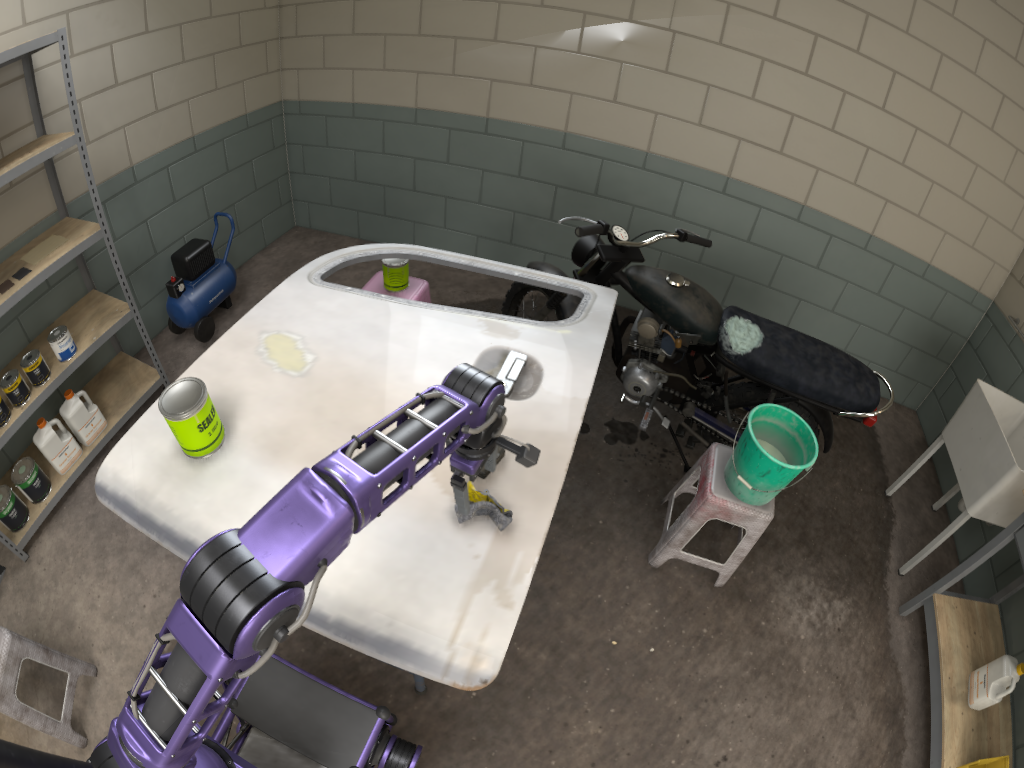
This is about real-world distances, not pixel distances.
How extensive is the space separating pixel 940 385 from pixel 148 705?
3.871 meters

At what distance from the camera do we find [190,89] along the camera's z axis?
1.924 metres

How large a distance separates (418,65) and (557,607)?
2.779 m

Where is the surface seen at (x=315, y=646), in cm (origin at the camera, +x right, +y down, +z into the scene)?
(-66.4, 88.7, 139.1)

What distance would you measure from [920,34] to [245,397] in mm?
3130

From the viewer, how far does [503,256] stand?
9.909 ft

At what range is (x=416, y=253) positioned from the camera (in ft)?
5.508

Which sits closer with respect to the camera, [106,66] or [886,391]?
[106,66]

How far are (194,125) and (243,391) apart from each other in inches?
83.75

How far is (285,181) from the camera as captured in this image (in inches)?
120.12

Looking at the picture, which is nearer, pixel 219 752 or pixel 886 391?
pixel 219 752

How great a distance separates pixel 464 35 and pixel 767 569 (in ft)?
9.796

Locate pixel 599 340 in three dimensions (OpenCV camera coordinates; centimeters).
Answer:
(24.5, -12.2, 134.9)

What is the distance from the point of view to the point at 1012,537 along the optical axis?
107.8 centimetres

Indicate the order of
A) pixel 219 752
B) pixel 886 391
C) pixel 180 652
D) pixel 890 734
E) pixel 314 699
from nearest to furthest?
pixel 180 652
pixel 219 752
pixel 314 699
pixel 890 734
pixel 886 391

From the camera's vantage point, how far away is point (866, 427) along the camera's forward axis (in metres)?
2.453

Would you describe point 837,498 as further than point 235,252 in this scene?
No

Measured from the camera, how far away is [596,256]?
5.450ft

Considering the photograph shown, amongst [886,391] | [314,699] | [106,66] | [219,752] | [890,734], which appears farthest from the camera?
[886,391]

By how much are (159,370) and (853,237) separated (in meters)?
3.723

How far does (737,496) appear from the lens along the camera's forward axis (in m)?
1.443

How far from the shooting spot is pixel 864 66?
1.563 m

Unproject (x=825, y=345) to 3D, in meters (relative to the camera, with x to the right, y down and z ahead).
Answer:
(1.198, -0.147, 1.594)
